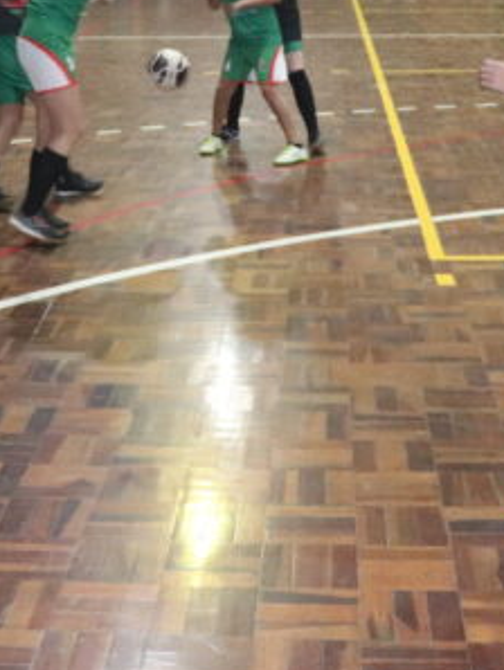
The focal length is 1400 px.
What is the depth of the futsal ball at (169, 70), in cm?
834.4
